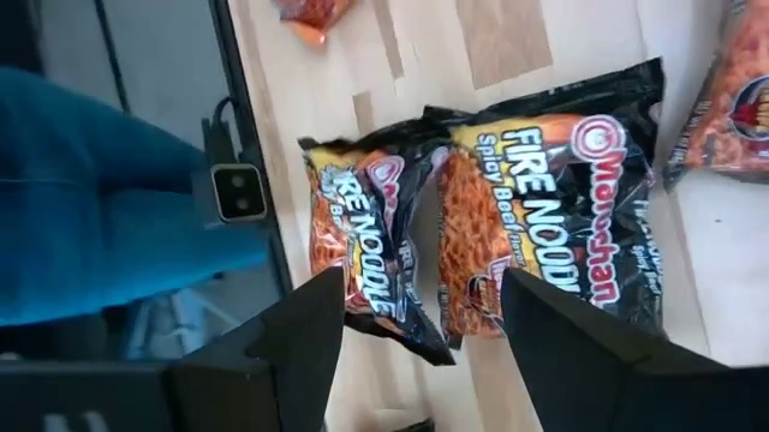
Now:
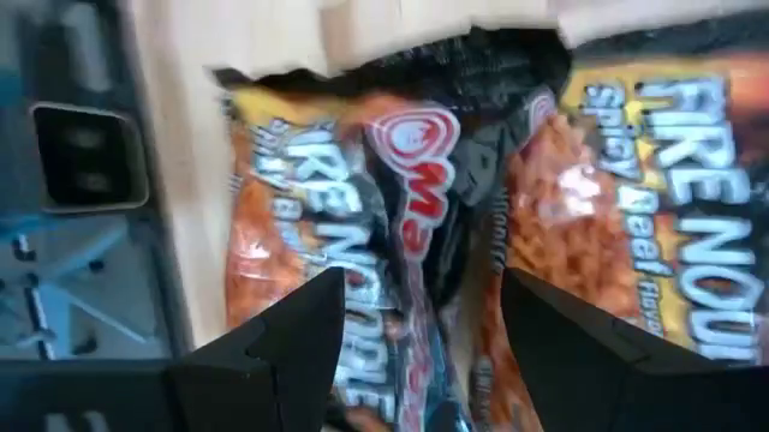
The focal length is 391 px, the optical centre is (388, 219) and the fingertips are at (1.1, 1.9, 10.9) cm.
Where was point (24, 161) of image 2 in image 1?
[214, 196]
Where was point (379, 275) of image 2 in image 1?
[381, 239]
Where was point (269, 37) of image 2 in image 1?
[328, 119]
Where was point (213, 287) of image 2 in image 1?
[303, 256]
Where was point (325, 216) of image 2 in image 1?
[353, 212]
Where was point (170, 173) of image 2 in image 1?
[278, 196]
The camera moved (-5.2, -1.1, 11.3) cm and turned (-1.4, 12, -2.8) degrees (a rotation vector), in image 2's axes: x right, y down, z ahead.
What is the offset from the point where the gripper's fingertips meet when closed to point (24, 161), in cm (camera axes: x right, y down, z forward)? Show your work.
In image 1: (214, 196)
Lens distortion: small
Corrected for the turn = (214, 196) rotated by (1.4, -12, 2.8) degrees = (105, 171)
Disparity in x = 105 - 24 = 81 px
Pixels from centre = 105 - 388 = -283 px
Depth = (focal length · move right - pixels from centre · move ahead) / disparity = (391 · (-5.2) - (-283) · 11.3) / 81 = (-2033.2 - (-3197.9)) / 81 = 1164.7 / 81 = 14.4 cm
Right of the camera ≈ -13.6 cm
Down from the camera ≈ -2.2 cm
From the fingertips = (right, down, depth) - fingertips = (-13.6, -2.2, 14.4) - (1.1, 1.9, 10.9) = (-14.7, -4.1, 3.5) cm
Between the fingers? no
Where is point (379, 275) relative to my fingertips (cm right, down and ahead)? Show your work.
In image 1: (381, 239)
Lens distortion: small
Corrected for the turn = (381, 239) rotated by (1.4, -12, 2.8) degrees = (297, 227)
Disparity in x = 297 - 379 = -82 px
Pixels from centre = 297 - 388 = -91 px
Depth = (focal length · move right - pixels from centre · move ahead) / disparity = (391 · (-5.2) - (-91) · 11.3) / (-82) = (-2033.2 - (-1028.3)) / (-82) = -1004.9 / (-82) = 12.3 cm
Right of the camera = (x - centre x) · depth / focal length = (379 - 388) · 12.3 / 391 = -0.3 cm
Down from the camera = (y - centre y) · depth / focal length = (275 - 219) · 12.3 / 391 = 1.8 cm
From the fingertips = (right, down, depth) - fingertips = (-0.3, 1.8, 12.3) - (1.1, 1.9, 10.9) = (-1.4, -0.1, 1.4) cm
Between the fingers? maybe
